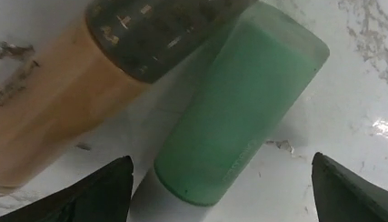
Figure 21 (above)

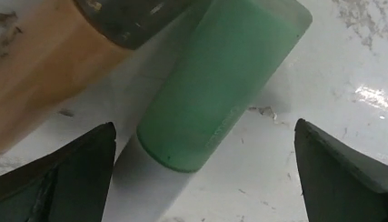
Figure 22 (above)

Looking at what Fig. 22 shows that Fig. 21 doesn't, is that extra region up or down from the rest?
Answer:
down
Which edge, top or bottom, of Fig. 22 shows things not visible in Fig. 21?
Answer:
bottom
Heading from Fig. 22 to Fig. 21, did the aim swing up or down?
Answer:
up
